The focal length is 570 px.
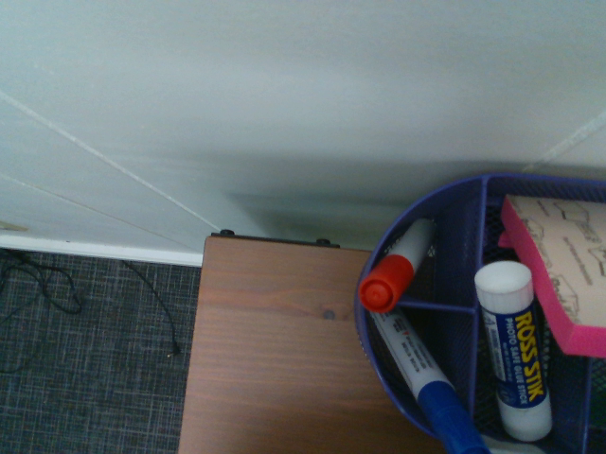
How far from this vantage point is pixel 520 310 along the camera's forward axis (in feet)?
0.649

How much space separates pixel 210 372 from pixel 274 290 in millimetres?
62

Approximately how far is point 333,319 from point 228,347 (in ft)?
0.216

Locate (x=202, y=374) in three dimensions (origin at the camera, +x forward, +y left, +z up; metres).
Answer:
(0.348, 0.062, -0.092)

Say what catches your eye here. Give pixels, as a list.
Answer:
- blue mesh organizer [473,313]
- glue stick [511,351]

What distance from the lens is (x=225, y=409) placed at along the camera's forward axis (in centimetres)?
34.5

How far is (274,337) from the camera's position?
0.348m

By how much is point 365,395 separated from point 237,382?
0.254ft

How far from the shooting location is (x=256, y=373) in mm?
346

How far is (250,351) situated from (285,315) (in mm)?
30

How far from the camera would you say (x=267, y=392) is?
0.345 m

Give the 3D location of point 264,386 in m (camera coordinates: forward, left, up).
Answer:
(0.346, 0.024, -0.099)

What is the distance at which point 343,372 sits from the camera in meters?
0.344

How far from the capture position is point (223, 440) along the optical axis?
0.343 m

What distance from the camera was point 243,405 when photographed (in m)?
0.345
